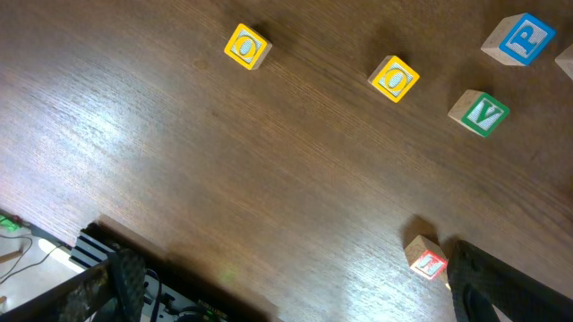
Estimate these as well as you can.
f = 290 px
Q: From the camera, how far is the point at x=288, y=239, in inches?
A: 14.2 inches
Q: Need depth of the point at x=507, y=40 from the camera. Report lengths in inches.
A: 9.2 inches
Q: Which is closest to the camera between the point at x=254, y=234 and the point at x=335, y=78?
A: the point at x=335, y=78
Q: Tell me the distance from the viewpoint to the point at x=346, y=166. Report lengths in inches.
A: 12.6 inches
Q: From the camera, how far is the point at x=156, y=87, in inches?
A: 12.6 inches
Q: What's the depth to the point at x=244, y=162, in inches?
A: 13.2 inches
